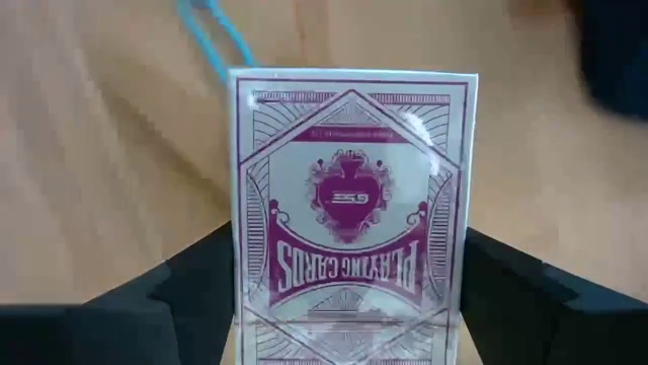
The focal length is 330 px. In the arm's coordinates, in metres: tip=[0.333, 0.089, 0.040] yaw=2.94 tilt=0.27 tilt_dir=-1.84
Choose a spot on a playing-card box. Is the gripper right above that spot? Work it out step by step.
Playing-card box: pixel (353, 193)
Spot straight below the gripper: (355, 239)
Gap right in the image ≈ -0.004 m
Gap up in the image ≈ 0.019 m
Image right, in the arm's axes = (cos(yaw), sin(yaw)) = (cos(2.94), sin(2.94)) = (-0.980, 0.200)
Image up, in the arm's axes = (-sin(yaw), cos(yaw)) = (-0.200, -0.980)
Move = gap right × image right + gap up × image up = -0.004 × (-0.980, 0.200) + 0.019 × (-0.200, -0.980) = (0.000, -0.019) m
Goal = tip + move = (0.333, 0.089) + (0.000, -0.019) = (0.333, 0.070) m
Length of the move = √(0.000² + (-0.019)²) = 0.019 m
Lined up (within 0.02 m)? 0.019 < 0.02, so yes
